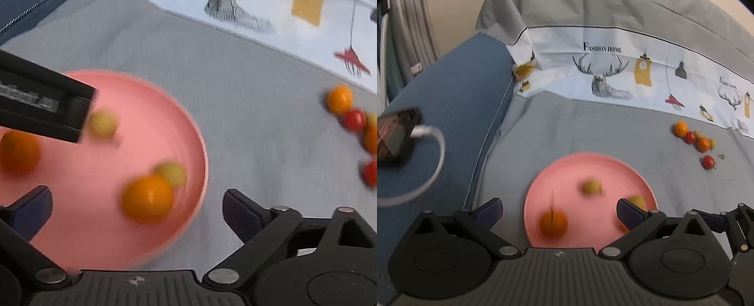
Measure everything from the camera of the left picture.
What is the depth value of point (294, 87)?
37.5 cm
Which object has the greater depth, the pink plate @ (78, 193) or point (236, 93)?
point (236, 93)
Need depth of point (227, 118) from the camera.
32.1 cm
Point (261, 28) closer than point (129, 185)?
no
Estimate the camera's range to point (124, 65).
33.6 cm
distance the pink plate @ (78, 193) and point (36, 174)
4.1 cm
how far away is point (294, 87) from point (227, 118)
12.6 cm
